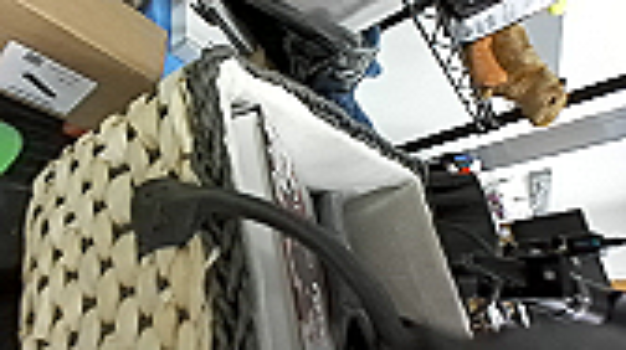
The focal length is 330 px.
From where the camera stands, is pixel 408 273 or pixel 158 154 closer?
pixel 158 154

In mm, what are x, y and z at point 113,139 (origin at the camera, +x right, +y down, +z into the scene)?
(-120, -28, 204)

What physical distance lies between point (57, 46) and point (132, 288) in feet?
0.63

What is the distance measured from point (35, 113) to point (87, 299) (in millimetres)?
186

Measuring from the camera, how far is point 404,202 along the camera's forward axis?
44.7 centimetres

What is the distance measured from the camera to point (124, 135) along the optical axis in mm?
200

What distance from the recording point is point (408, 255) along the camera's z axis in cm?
42.6

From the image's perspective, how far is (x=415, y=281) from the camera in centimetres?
41.8

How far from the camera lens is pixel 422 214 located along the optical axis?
0.44 metres

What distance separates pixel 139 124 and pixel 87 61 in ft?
0.36

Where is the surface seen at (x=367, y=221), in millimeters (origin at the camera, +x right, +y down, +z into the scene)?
(78, 50, 450)

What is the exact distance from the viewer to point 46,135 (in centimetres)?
28.1

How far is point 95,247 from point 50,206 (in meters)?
0.06

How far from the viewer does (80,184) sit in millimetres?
211

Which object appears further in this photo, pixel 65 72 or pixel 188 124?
pixel 65 72

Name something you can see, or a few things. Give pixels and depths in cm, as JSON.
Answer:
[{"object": "basket", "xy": [113, 251], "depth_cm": 18.7}]

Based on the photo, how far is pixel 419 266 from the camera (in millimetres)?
419

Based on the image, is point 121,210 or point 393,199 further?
point 393,199
